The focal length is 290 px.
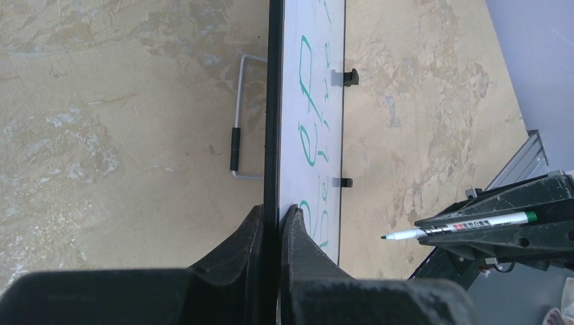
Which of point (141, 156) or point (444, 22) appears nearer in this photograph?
point (141, 156)

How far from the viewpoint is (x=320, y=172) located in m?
0.22

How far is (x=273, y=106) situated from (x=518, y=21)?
0.70 m

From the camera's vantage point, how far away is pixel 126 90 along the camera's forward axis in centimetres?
30.8

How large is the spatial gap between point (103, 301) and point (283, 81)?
4.11 inches

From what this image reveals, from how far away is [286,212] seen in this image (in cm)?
13.0

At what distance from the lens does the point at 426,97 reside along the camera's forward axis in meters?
0.51

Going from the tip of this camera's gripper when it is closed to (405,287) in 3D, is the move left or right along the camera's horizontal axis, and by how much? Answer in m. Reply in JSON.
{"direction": "right", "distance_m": 0.021}

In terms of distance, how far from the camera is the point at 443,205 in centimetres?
54.1

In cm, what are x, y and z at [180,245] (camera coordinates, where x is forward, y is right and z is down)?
(33.7, -12.9, 9.3)

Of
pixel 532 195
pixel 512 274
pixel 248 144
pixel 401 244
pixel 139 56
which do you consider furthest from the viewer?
pixel 512 274

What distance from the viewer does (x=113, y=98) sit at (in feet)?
0.99

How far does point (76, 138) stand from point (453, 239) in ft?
1.23

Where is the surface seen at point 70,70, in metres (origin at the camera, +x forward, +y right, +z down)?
(0.286, -0.221, -0.094)

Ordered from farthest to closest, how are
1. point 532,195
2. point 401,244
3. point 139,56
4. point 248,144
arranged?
point 401,244 > point 248,144 > point 139,56 > point 532,195

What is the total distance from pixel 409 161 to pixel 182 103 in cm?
37.2

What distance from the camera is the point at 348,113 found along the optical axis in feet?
1.43

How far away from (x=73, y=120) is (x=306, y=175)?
26.2cm

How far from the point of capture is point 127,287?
3.3 centimetres

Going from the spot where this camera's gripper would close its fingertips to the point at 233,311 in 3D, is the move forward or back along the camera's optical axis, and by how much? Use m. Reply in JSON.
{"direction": "back", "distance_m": 0.096}

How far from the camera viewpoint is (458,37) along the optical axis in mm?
547

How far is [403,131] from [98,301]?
0.51 metres

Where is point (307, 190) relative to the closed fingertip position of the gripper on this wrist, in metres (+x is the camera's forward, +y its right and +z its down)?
(0.027, 0.018, -0.009)

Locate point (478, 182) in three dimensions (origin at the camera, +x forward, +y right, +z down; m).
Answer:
(0.588, 0.382, 0.035)

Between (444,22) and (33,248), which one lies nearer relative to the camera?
(33,248)

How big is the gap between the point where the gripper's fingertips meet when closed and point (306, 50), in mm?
92

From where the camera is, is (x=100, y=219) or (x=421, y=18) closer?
(x=100, y=219)
